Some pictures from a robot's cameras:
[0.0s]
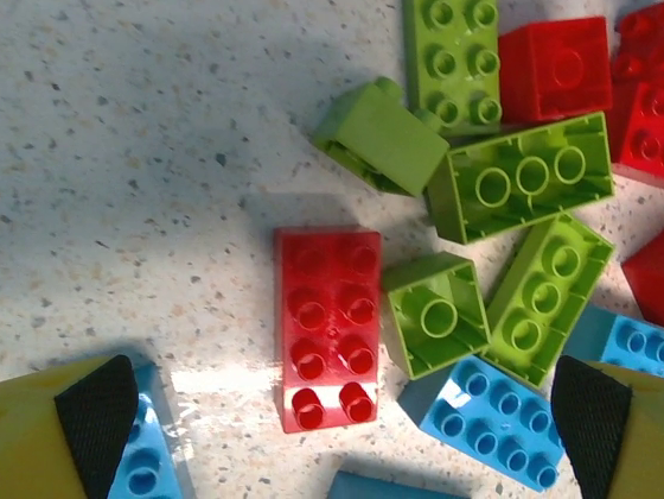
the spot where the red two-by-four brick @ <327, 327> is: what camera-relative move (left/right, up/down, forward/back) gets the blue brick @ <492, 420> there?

Left by 2.3 inches, up by 1.6 inches and back by 0.8 inches.

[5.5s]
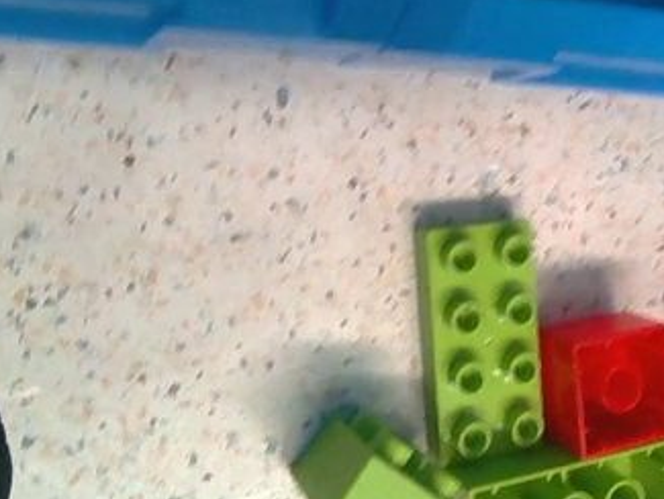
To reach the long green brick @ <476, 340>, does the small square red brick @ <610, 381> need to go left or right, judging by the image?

Left.

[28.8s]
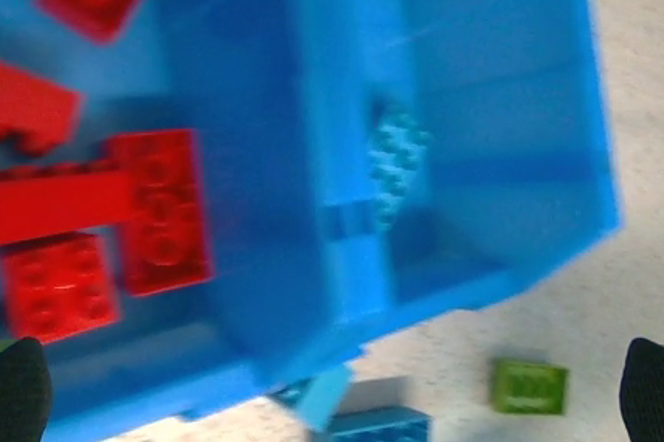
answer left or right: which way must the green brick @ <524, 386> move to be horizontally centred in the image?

Left.

